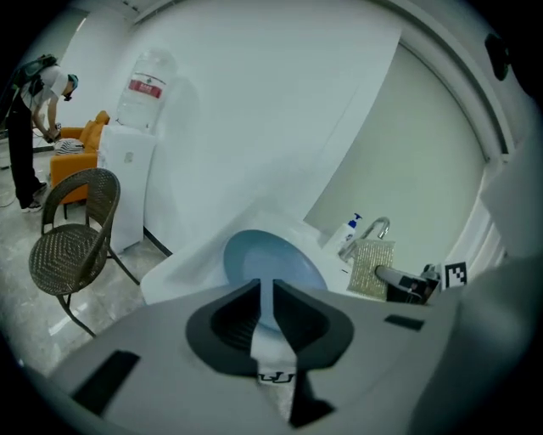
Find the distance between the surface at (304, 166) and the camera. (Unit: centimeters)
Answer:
Approximately 50.6 centimeters.
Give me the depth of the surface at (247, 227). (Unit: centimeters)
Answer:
I'd estimate 39.8 centimeters.
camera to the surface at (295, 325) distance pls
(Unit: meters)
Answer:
Approximately 0.073 meters.
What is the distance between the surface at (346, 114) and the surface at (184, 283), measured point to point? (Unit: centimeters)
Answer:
Looks like 73.1 centimeters.
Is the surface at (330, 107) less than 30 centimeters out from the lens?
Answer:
no
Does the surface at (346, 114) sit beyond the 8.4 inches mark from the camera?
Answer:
yes
